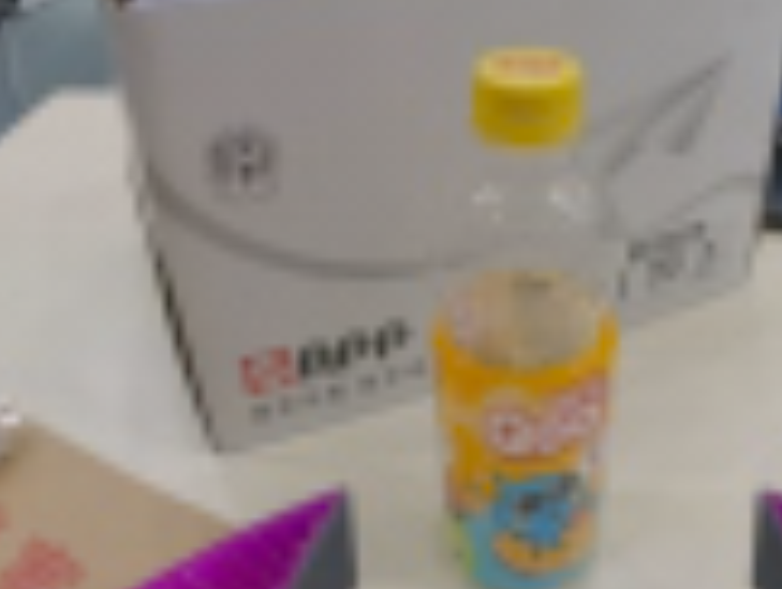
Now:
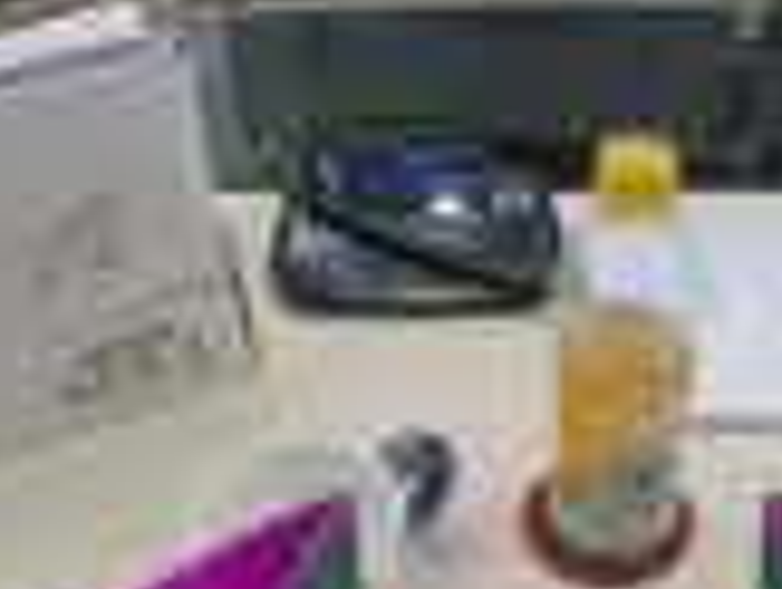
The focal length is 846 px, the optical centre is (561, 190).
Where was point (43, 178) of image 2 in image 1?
[658, 37]
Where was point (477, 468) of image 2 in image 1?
out of view
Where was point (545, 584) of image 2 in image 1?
out of view
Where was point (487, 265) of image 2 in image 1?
out of view
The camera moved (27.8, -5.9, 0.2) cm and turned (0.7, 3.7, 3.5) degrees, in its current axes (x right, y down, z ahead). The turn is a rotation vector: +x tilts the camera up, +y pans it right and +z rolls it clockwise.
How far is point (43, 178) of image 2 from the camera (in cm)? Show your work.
Same point in image 1: (658, 37)
Lens distortion: too large to triangulate
Depth ≈ 37.1 cm
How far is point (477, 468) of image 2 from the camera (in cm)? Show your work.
Same point in image 1: out of view, so can't triangulate
Depth ≈ 44.9 cm
